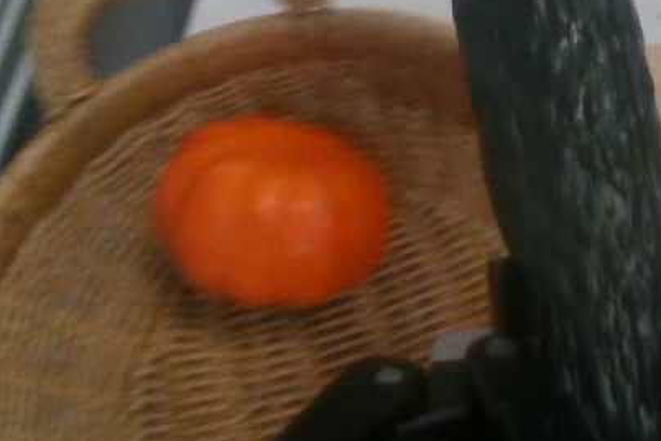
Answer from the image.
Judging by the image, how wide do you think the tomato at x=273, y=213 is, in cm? 8.1 cm
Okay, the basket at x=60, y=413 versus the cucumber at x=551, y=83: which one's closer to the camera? The cucumber
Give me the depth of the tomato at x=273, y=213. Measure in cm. 31.8 cm
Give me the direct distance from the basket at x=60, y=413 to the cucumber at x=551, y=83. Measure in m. 0.269 m
